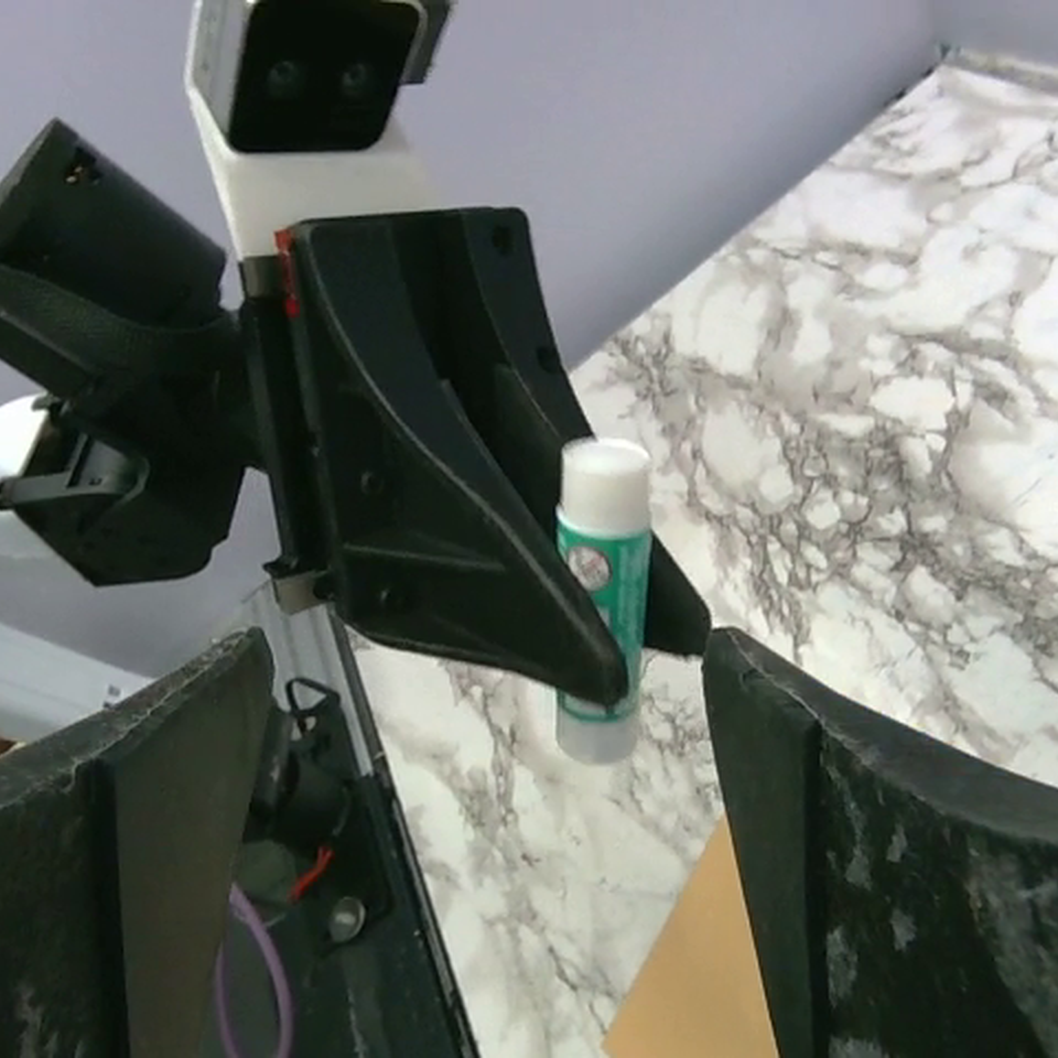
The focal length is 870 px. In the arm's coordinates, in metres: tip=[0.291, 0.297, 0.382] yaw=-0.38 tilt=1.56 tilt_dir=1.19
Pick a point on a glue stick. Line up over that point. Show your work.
Glue stick: at (602, 516)
Where the gripper would land: (921, 1013)
Offset right in the image ≈ 0.019 m (measured in the arm's xy plane; from this camera angle, the point appears left of the landing spot)
Offset up in the image ≈ 0.031 m
Image right, in the arm's axes = (cos(yaw), sin(yaw)) = (cos(-0.38), sin(-0.38)) = (0.929, -0.371)
Image up, in the arm's axes = (-sin(yaw), cos(yaw)) = (0.371, 0.929)
Move = offset right · image right + offset up · image up = 0.019 · (0.929, -0.371) + 0.031 · (0.371, 0.929) = (0.029, 0.022) m
Target = tip + move = (0.291, 0.297) + (0.029, 0.022) = (0.320, 0.319) m
Distance to move = √(0.029² + 0.022²) = 0.036 m
Lined up to begin with (within 0.02 m)? 0.036 ≥ 0.02, so no
